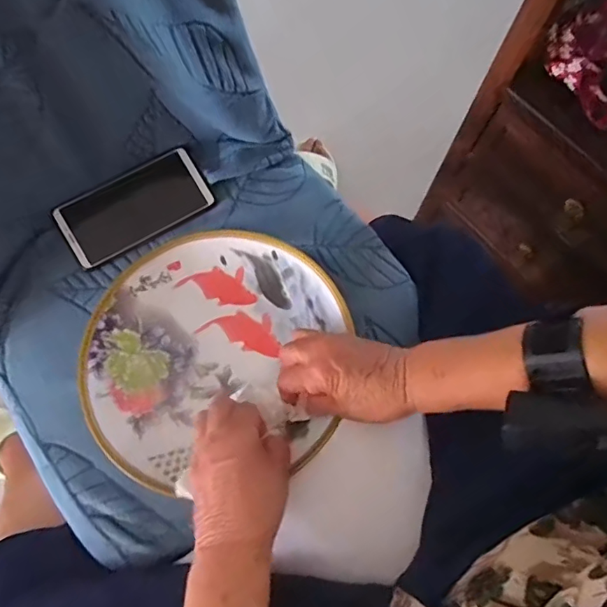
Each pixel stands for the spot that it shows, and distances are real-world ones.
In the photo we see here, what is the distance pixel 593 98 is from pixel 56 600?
2.569ft

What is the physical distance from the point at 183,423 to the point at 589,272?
0.615 m

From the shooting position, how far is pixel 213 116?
1.694ft

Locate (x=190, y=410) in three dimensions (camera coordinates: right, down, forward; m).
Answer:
(-0.106, 0.100, 0.472)

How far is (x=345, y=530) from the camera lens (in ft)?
1.350

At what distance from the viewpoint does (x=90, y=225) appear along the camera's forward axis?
0.531 m

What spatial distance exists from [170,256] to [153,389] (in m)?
0.139

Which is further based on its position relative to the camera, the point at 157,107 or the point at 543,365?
the point at 157,107

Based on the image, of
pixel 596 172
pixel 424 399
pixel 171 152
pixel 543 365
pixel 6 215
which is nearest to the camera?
pixel 543 365

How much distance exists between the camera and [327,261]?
53.9 centimetres

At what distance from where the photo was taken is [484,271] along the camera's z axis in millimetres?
916

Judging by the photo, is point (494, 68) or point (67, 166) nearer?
point (67, 166)

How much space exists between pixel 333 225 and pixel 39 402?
34.1cm

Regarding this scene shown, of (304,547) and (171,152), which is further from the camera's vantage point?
(171,152)

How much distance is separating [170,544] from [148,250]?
288mm

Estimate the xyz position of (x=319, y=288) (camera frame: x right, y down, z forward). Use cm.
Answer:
(1.6, -1.5, 50.4)

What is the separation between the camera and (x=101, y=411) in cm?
46.3

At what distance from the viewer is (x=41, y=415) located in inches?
18.71

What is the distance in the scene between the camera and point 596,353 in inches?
12.66

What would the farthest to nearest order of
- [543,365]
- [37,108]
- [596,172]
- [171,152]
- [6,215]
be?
1. [596,172]
2. [171,152]
3. [6,215]
4. [37,108]
5. [543,365]

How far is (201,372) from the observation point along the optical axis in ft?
1.602

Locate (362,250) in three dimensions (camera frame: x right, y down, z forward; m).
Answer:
(0.064, -0.057, 0.543)

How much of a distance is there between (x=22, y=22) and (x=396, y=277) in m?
0.389
